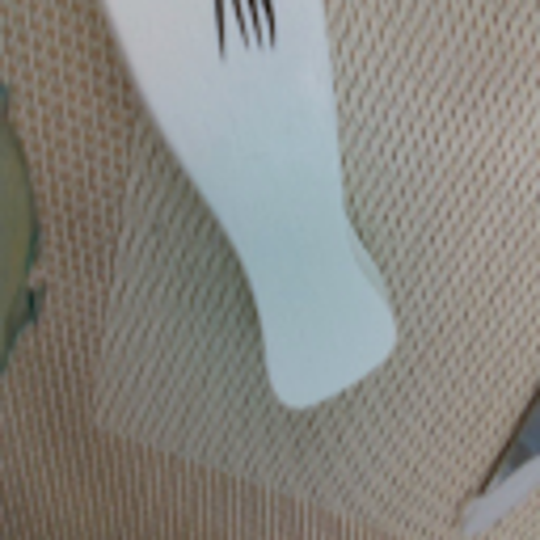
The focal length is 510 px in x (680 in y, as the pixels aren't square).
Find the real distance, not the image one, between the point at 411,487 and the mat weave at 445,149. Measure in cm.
5.8 cm

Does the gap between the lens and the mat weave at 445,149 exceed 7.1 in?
No

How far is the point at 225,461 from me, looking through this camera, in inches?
4.4 in

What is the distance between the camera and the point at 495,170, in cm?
9.0 cm

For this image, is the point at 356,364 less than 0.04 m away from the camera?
No

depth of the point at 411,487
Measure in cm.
11.5 cm

